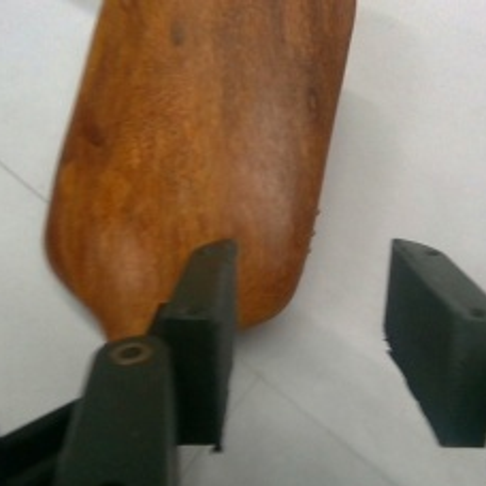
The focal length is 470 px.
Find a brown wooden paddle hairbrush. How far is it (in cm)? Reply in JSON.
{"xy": [197, 143], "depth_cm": 13.0}
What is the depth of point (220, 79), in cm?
13.1
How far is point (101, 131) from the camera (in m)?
0.14
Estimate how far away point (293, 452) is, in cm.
14.9
